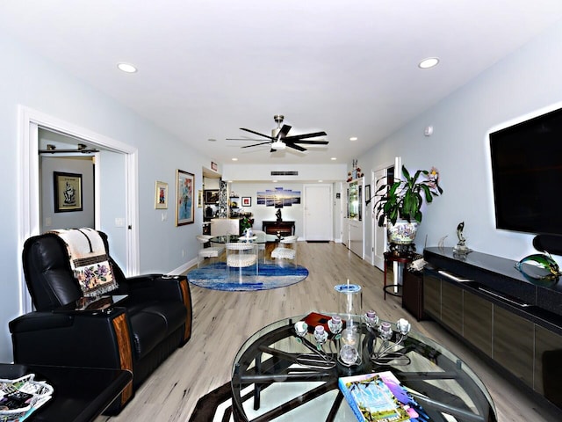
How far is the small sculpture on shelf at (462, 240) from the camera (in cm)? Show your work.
Opposite edges: (458, 223), (467, 254)
Actual size ≈ 32.8 cm
Size in pixels = √((467 − 458)² + (254 − 223)²) = 32 px
Focal length ≈ 270 px
Depth = focal length × actual size / size in pixels = 270 × 32.8 / 32 = 276.8 cm
